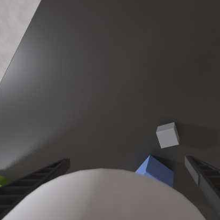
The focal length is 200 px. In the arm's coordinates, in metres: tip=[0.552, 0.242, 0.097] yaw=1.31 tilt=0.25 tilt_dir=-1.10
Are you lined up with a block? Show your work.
Block: pixel (167, 135)
Spot straight below the gripper: (149, 113)
Offset right in the image ≈ 0.025 m
Offset up in the image ≈ -0.019 m
Image right, in the arm's axes = (cos(yaw), sin(yaw)) = (cos(1.31), sin(1.31)) = (0.258, 0.966)
Image up, in the arm's axes = (-sin(yaw), cos(yaw)) = (-0.966, 0.258)
Move = offset right × image right + offset up × image up = 0.025 × (0.258, 0.966) + (-0.019) × (-0.966, 0.258) = (0.025, 0.019) m
Target = tip + move = (0.552, 0.242) + (0.025, 0.019) = (0.577, 0.261) m
Distance to move = √(0.025² + 0.019²) = 0.031 m
Lined up (within 0.02 m)? 0.031 ≥ 0.02, so no
